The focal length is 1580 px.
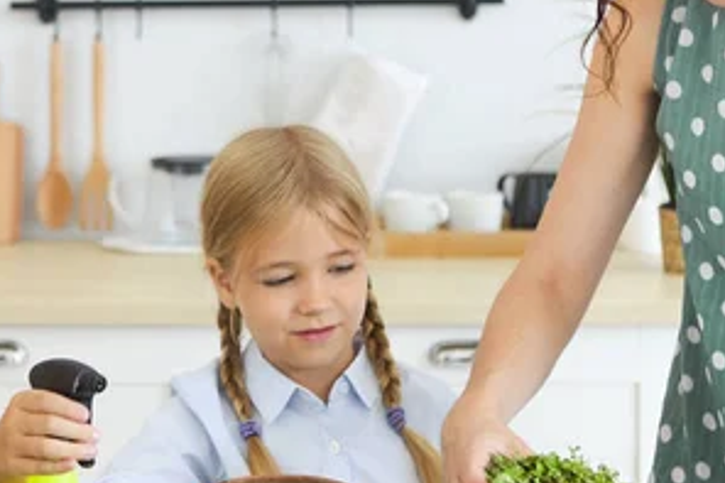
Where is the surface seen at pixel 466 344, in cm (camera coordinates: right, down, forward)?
(17, 17, 260)

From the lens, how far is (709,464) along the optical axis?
159 centimetres

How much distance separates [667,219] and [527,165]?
0.44 meters

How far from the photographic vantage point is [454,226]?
119 inches

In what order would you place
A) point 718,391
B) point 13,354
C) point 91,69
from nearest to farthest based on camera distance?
1. point 718,391
2. point 13,354
3. point 91,69

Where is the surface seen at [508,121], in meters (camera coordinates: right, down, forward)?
(0.29, -0.24, 3.20)

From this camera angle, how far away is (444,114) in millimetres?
3196

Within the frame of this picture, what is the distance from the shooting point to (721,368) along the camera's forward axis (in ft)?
4.99

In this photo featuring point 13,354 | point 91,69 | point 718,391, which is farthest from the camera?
point 91,69

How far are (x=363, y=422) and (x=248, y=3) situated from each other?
5.27 feet

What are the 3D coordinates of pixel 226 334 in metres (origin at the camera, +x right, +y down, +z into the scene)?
(-0.15, 0.10, 1.71)

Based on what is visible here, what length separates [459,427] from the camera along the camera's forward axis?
136 cm

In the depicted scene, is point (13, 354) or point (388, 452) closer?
point (388, 452)

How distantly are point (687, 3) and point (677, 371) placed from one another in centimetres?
37

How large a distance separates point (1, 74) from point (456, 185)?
95 cm

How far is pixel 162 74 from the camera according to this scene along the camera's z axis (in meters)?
3.16

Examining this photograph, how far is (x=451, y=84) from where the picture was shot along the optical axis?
3.19 metres

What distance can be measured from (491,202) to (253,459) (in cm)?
146

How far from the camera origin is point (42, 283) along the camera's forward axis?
269 cm

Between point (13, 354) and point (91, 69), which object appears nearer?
point (13, 354)

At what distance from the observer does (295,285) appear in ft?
5.29

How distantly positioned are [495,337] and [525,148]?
1738 mm

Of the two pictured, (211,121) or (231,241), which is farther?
(211,121)
